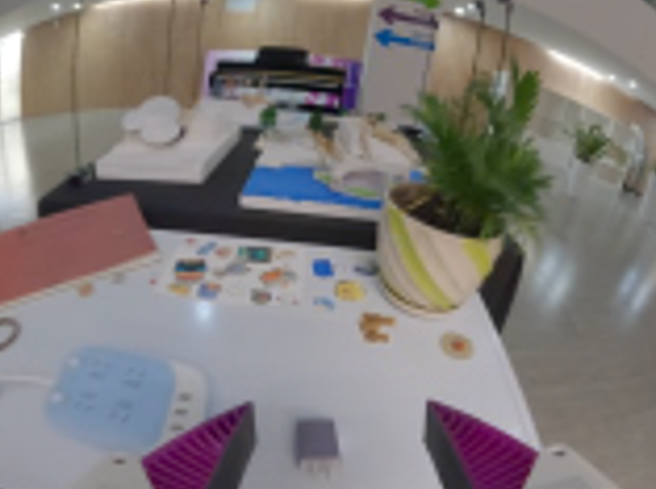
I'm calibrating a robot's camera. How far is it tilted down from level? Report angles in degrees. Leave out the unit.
31

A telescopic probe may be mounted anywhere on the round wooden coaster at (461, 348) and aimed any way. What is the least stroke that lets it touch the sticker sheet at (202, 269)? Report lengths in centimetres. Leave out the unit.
19.6

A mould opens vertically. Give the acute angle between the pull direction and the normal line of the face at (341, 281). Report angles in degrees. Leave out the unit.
1

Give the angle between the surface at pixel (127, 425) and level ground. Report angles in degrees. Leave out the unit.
9

